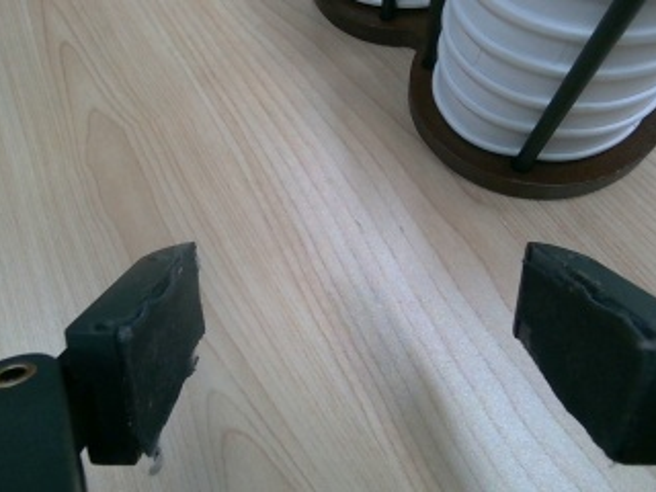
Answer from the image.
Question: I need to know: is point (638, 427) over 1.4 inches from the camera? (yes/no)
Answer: yes

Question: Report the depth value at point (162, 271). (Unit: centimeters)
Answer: about 8 centimeters

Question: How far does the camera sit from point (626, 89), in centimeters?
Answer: about 14 centimeters

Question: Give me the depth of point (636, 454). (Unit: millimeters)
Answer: about 69 millimeters

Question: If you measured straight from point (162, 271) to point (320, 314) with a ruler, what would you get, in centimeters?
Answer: about 10 centimeters

